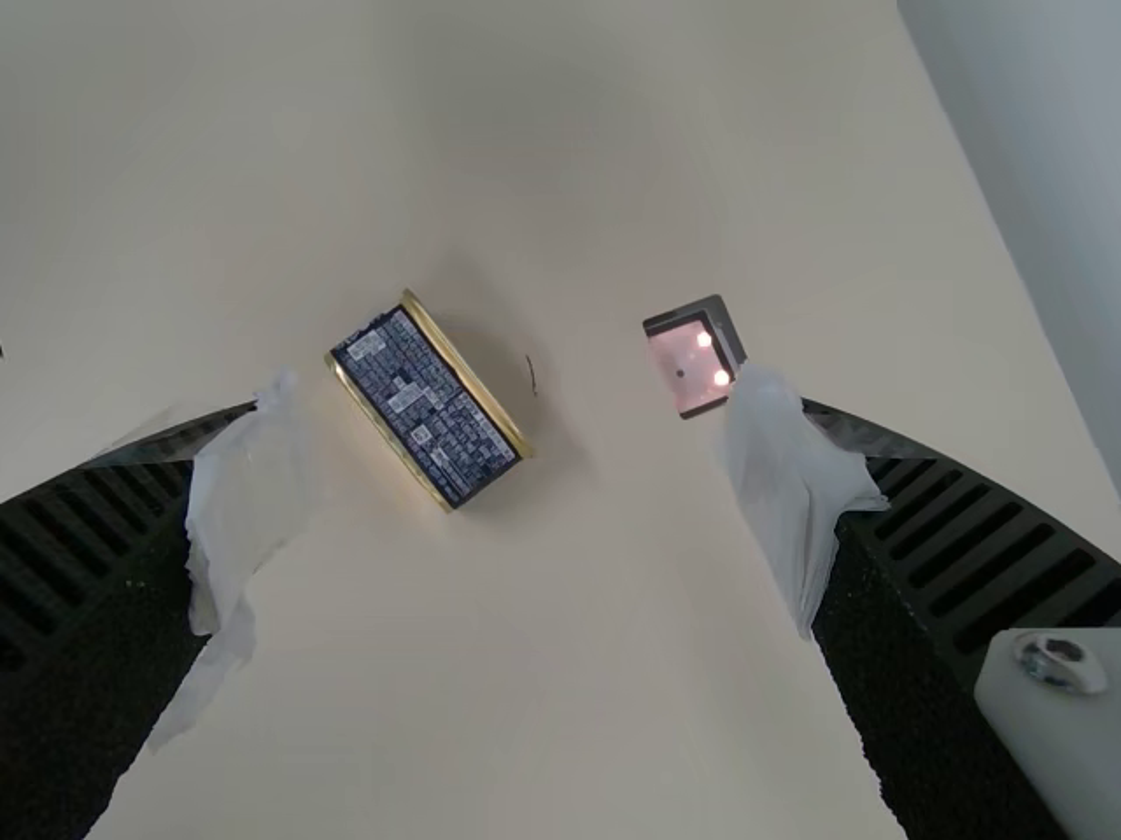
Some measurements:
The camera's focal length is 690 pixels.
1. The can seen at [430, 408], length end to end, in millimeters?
94 millimeters
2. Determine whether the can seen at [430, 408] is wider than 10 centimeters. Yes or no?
no
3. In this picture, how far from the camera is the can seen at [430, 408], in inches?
12.4 inches
